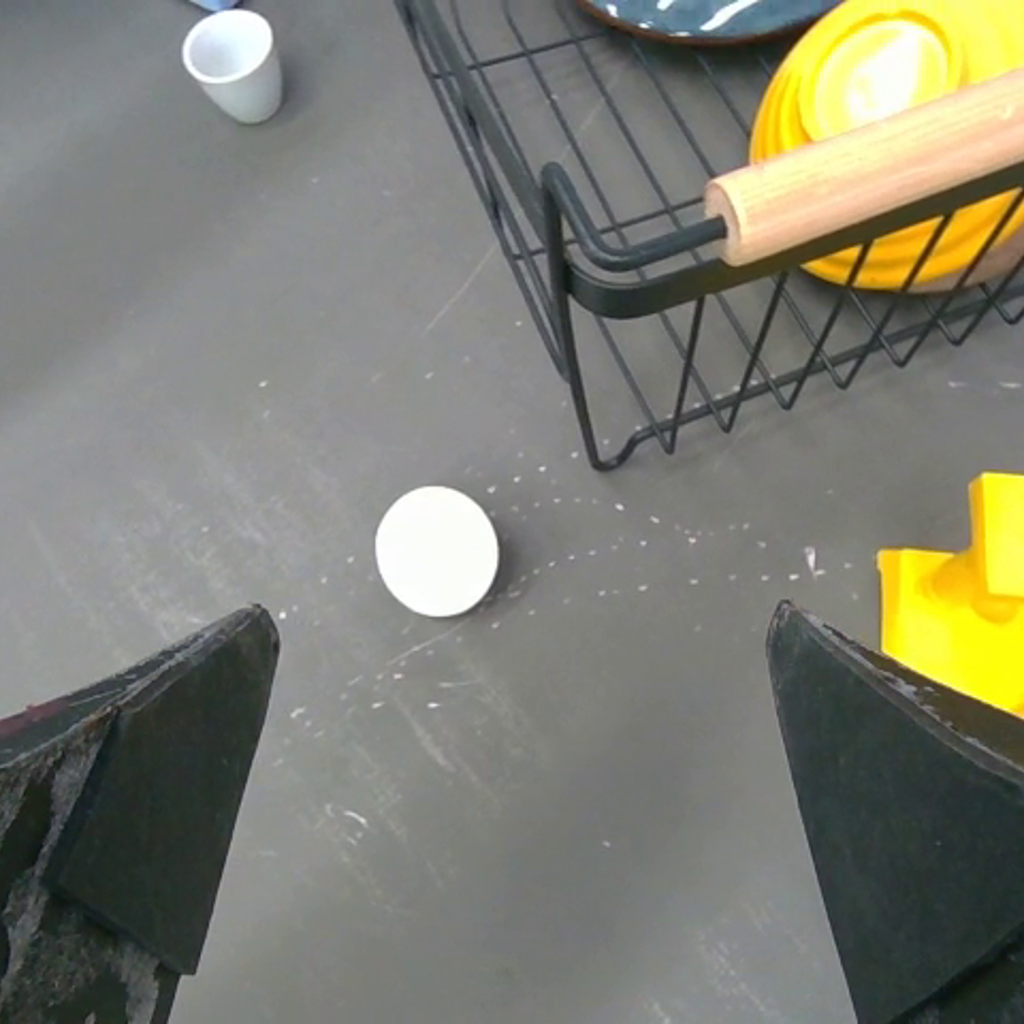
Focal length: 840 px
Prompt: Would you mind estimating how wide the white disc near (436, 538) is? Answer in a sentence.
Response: For the white disc near (436, 538), the width is 0.052m.

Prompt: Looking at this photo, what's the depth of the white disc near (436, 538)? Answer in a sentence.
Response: The z-distance from the camera to the white disc near (436, 538) is 0.339m.

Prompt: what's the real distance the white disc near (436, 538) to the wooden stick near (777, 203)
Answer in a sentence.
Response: The white disc near (436, 538) and the wooden stick near (777, 203) are 0.207m apart.

